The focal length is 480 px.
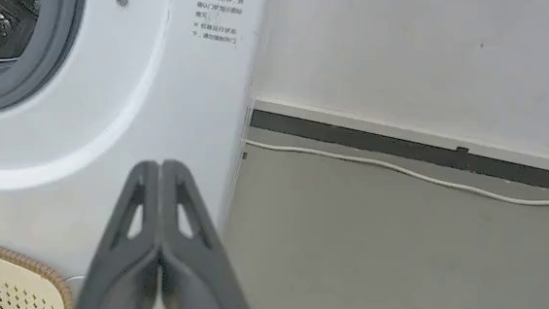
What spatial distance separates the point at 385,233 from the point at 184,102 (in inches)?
22.97

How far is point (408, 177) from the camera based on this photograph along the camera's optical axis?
969mm

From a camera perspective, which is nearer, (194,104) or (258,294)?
(194,104)

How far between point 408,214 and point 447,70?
25.2 cm

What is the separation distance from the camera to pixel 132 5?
0.320 metres

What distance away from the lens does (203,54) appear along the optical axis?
31.9 cm

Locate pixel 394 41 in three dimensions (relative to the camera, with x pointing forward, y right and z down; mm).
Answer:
(871, 195, -192)

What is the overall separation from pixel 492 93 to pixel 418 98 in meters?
0.112

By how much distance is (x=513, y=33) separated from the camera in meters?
0.849

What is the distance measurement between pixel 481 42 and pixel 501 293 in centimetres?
39.2

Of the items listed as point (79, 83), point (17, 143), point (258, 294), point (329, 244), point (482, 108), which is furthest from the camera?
point (482, 108)

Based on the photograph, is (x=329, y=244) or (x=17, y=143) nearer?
(x=17, y=143)

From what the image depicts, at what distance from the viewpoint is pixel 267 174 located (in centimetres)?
90.3

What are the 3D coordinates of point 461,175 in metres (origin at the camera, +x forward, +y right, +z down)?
(0.993, 0.334, 0.037)

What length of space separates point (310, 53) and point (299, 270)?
385mm

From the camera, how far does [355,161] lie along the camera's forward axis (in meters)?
0.975

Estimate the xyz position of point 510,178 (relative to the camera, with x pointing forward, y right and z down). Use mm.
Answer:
(1002, 420, 42)

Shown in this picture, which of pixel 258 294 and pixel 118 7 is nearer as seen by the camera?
pixel 118 7

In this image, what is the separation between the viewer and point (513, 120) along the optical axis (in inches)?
37.08

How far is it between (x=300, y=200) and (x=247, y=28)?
58.7 cm

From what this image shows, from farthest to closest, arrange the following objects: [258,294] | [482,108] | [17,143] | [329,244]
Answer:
[482,108] → [329,244] → [258,294] → [17,143]

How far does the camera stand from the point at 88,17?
32.9 centimetres

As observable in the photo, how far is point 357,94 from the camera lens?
939 millimetres
